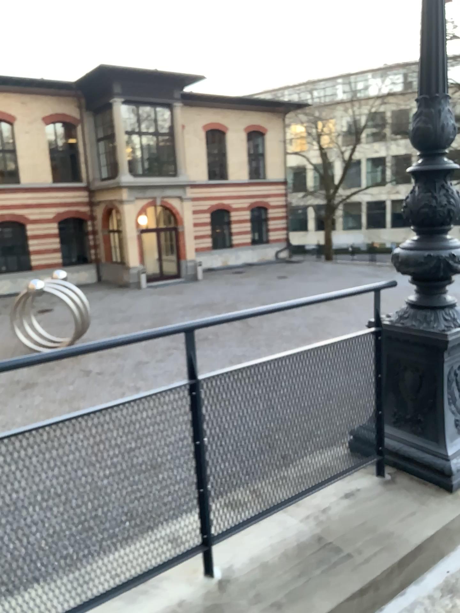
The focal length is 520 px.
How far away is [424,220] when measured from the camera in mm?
2555

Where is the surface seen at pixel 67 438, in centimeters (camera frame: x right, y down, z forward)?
(-51, 43, 162)

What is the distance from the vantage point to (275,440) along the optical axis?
86.1 inches

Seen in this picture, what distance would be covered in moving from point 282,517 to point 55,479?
1138 millimetres

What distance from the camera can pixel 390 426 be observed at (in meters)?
2.72

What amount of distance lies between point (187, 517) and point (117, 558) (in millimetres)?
283

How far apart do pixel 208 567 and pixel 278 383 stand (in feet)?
2.48

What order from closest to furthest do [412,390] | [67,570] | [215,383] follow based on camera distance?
[67,570] < [215,383] < [412,390]

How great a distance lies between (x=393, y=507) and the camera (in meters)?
2.38

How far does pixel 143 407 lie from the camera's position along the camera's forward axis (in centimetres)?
177

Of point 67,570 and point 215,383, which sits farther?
point 215,383

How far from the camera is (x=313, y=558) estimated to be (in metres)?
2.07

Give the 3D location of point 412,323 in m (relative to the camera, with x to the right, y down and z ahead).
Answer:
(0.92, 0.12, 2.60)

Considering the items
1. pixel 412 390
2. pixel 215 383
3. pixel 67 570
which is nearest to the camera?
pixel 67 570

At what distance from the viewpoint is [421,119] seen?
248cm

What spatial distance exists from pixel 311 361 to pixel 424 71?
1482 mm

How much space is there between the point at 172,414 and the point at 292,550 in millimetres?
816

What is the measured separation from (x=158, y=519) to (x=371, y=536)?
944mm

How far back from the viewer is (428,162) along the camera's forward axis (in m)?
2.52

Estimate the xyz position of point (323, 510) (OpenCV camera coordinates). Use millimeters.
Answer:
(436, 971, 2381)

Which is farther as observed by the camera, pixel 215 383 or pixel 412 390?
pixel 412 390

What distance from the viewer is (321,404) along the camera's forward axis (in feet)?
7.67
